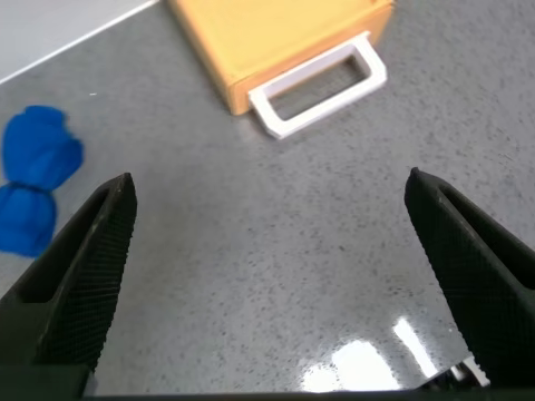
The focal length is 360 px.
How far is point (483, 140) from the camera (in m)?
0.409
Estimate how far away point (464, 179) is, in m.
0.402
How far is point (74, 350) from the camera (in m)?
0.077
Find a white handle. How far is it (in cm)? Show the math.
Pixel: (356, 48)
Edges: (260, 117), (378, 57)
Span in the image = sqrt((378 - 260)^2 + (117 - 57)^2) = 132 px
Real span: about 14.8 cm
Depth = focal length * real span / span in the image = 360 * 14.8 / 132 = 40.4 cm
